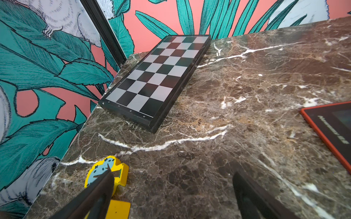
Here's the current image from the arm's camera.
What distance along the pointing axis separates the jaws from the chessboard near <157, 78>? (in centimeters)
18.7
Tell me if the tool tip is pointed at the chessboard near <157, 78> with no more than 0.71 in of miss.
no
